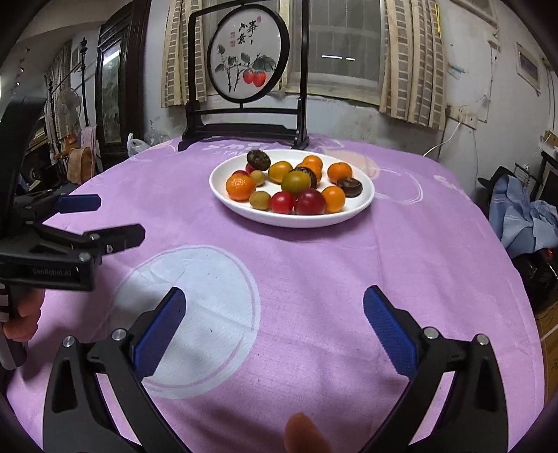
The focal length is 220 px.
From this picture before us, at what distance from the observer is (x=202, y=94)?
1.011 metres

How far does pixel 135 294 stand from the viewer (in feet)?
0.560

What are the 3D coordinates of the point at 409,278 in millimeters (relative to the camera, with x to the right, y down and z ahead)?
(138, 53, 186)

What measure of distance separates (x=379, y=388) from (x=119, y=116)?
1.822 meters

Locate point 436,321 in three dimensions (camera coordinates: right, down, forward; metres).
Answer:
(0.146, 0.085, 0.141)

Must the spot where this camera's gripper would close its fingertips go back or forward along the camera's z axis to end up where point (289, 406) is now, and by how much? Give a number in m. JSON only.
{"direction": "back", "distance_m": 0.026}

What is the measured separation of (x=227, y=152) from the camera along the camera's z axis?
1.534ft

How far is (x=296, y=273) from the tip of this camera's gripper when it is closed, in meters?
0.076

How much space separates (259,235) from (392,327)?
0.190m

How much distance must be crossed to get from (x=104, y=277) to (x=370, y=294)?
0.256 meters

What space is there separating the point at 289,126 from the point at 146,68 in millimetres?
1207

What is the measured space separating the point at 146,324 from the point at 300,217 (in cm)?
17.5

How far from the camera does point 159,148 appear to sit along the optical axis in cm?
52.7

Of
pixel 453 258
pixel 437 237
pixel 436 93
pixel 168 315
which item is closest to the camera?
pixel 168 315

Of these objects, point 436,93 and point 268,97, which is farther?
point 268,97

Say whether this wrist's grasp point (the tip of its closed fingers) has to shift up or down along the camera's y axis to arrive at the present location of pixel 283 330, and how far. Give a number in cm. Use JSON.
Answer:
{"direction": "down", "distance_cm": 4.3}

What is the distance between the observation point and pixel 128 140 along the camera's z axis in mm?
990

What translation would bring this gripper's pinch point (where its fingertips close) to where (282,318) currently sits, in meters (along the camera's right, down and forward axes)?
(0.004, 0.037, 0.033)

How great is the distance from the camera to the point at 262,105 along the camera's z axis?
1034 millimetres

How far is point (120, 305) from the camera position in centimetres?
15.7

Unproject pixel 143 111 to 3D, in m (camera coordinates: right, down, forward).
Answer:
(-1.032, -0.903, 1.252)

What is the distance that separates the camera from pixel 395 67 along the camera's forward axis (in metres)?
0.568

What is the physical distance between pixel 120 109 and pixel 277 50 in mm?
1402

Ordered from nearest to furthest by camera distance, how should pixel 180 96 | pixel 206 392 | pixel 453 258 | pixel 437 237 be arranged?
pixel 206 392, pixel 453 258, pixel 437 237, pixel 180 96

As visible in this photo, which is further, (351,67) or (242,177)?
(351,67)

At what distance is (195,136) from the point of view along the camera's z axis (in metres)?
0.579

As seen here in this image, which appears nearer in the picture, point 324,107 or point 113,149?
point 324,107
